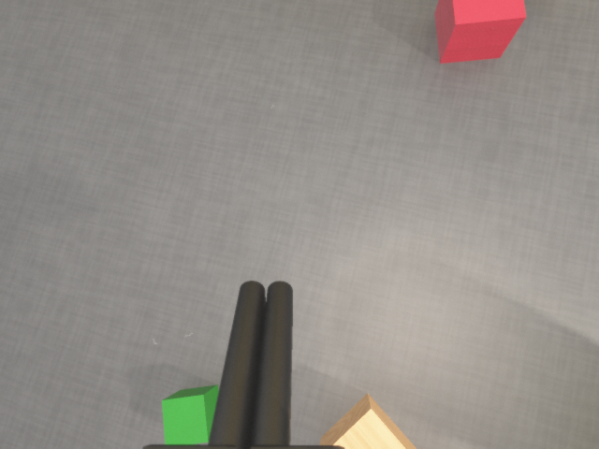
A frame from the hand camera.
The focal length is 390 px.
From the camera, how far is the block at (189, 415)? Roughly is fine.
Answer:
8 inches
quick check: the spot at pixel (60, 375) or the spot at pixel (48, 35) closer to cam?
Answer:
The spot at pixel (60, 375)
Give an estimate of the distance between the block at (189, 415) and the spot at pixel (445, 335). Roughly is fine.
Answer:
6 inches
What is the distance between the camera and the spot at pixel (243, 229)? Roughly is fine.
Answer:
9 inches
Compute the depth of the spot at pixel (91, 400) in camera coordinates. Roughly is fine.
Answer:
9 inches
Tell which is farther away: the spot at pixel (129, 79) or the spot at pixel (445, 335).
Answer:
The spot at pixel (129, 79)
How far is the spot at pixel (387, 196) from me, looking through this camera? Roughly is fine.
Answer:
9 inches
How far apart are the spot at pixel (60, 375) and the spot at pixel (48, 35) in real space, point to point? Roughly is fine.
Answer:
9 inches
